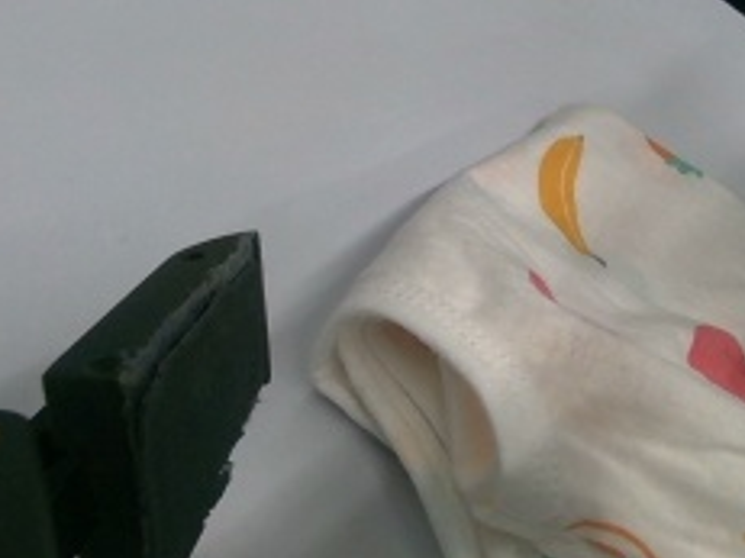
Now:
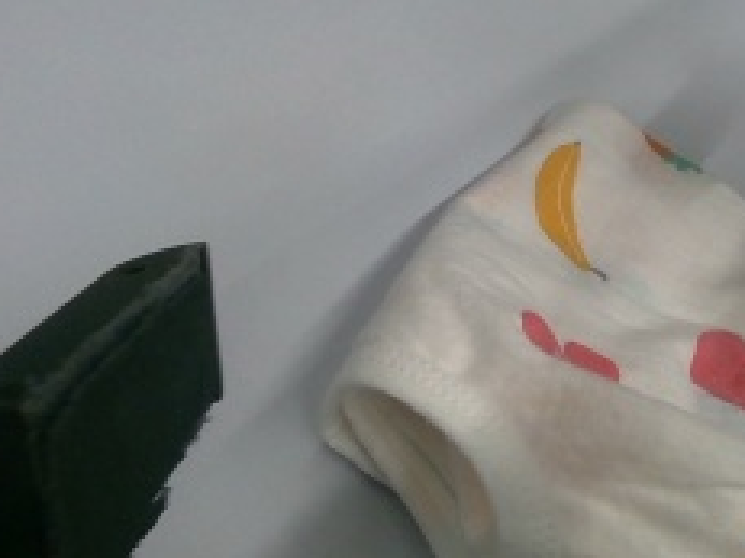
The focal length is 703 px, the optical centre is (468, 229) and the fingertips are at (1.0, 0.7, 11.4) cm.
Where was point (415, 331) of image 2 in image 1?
[423, 268]
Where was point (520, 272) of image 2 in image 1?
[524, 241]
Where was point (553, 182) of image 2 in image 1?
[556, 169]
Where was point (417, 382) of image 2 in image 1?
[425, 312]
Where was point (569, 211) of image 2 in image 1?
[571, 198]
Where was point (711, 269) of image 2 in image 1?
[709, 269]
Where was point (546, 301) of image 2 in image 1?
[549, 271]
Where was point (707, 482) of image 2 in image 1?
[712, 443]
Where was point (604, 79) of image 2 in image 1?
[605, 88]
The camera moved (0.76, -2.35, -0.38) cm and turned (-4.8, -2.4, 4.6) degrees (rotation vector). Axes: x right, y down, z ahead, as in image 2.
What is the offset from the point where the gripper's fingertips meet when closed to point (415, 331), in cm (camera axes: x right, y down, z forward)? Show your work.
In image 1: (423, 268)
Lens distortion: small
Corrected for the turn = (423, 268) rotated by (4.8, 2.4, -4.6) degrees = (453, 211)
Disparity in y = 211 - 331 = -120 px
Pixels from centre = 211 - 229 = -18 px
Depth = (focal length * move down - pixels from centre * move ahead) / disparity = (703 * (-2.35) - (-18) * (-0.38)) / (-120) = (-1652.05 - 6.84) / (-120) = -1658.89 / (-120) = 13.8 cm
Right of the camera = (x - centre x) * depth / focal length = (415 - 468) * 13.8 / 703 = -1.0 cm
Down from the camera = (y - centre y) * depth / focal length = (331 - 229) * 13.8 / 703 = 2.0 cm
From the fingertips = (right, down, depth) - fingertips = (-1.0, 2.0, 13.8) - (1.0, 0.7, 11.4) = (-2.0, 1.3, 2.4) cm
Would closing now pinch that exact spot? no
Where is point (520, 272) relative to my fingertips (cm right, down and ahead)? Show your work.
In image 1: (524, 241)
Lens distortion: small
Corrected for the turn = (524, 241) rotated by (4.8, 2.4, -4.6) degrees = (552, 176)
Disparity in y = 176 - 272 = -96 px
Pixels from centre = 176 - 229 = -53 px
Depth = (focal length * move down - pixels from centre * move ahead) / disparity = (703 * (-2.35) - (-53) * (-0.38)) / (-96) = (-1652.05 - 20.14) / (-96) = -1672.19 / (-96) = 17.4 cm
Right of the camera = (x - centre x) * depth / focal length = (520 - 468) * 17.4 / 703 = 1.3 cm
Down from the camera = (y - centre y) * depth / focal length = (272 - 229) * 17.4 / 703 = 1.1 cm
From the fingertips = (right, down, depth) - fingertips = (1.3, 1.1, 17.4) - (1.0, 0.7, 11.4) = (0.3, 0.4, 6.0) cm
Would closing now pinch that exact spot? no
